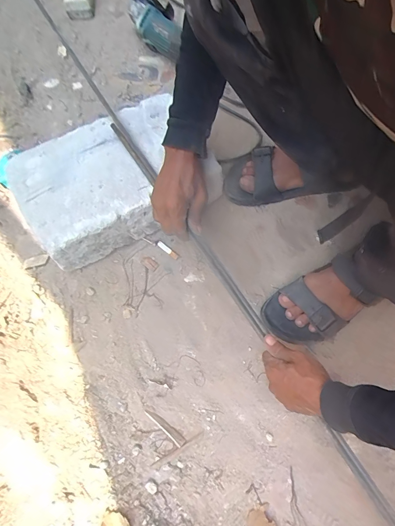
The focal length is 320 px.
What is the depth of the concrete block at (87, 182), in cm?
57.7
